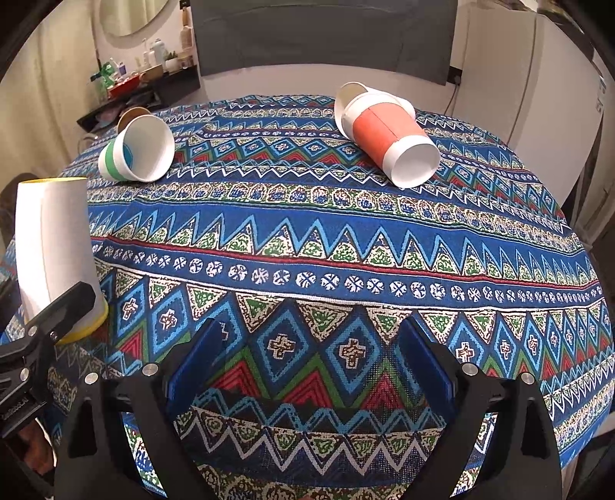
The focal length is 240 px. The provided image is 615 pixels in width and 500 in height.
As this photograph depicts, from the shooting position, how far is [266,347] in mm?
117

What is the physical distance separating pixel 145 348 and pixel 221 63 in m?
1.210

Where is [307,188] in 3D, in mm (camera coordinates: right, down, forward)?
(1, -58, 198)

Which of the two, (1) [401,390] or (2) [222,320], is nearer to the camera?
(1) [401,390]

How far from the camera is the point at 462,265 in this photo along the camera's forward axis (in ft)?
0.491

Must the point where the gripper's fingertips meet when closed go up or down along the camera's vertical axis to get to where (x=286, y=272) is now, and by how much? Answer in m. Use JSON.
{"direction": "up", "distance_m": 0.026}

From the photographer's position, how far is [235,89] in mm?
897

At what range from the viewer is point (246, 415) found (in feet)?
0.307

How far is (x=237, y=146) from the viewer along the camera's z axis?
253 millimetres

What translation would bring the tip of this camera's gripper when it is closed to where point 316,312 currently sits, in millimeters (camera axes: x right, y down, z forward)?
(5, -5, 0)

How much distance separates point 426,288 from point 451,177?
164 millimetres

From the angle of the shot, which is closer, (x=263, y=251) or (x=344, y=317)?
(x=344, y=317)

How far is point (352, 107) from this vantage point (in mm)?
202

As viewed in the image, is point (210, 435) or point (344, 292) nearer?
point (210, 435)

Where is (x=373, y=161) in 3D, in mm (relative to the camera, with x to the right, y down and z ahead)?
(70, -99, 228)

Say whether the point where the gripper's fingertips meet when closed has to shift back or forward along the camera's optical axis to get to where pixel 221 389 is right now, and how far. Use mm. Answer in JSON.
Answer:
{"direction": "back", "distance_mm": 28}

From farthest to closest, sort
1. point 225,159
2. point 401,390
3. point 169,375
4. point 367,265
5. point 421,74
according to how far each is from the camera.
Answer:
point 421,74
point 225,159
point 367,265
point 401,390
point 169,375

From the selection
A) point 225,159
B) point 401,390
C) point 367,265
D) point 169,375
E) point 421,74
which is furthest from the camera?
point 421,74

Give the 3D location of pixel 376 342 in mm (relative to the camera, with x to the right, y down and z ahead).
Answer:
(38, 47, 117)

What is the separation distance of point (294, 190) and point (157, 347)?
0.159m

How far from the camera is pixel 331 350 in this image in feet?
0.382

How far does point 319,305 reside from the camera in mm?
132

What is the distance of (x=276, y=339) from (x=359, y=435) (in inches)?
2.65

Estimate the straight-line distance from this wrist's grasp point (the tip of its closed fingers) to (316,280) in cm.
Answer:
2.6

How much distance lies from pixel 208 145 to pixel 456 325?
0.318 metres

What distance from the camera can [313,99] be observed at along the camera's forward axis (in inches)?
14.47

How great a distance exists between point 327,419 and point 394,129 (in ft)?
0.693
